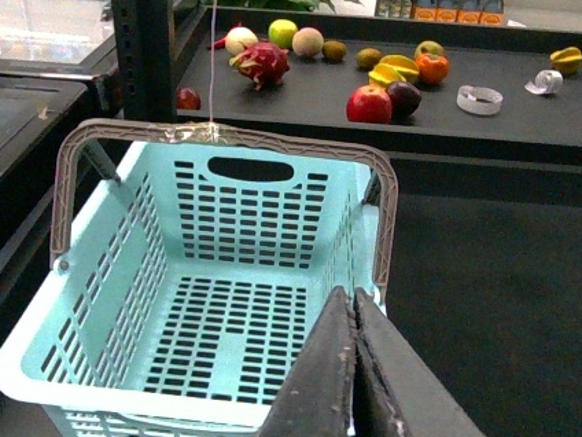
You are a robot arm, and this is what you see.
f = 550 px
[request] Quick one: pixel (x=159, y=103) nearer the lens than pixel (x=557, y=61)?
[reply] Yes.
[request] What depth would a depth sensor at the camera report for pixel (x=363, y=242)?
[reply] 53.4 centimetres.
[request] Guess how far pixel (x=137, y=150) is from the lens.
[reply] 64.0 centimetres.
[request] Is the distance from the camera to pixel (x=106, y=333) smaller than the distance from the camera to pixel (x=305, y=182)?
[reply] Yes.
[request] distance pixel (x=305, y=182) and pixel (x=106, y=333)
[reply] 29.3 centimetres.
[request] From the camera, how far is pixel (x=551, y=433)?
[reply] 60.0 centimetres.
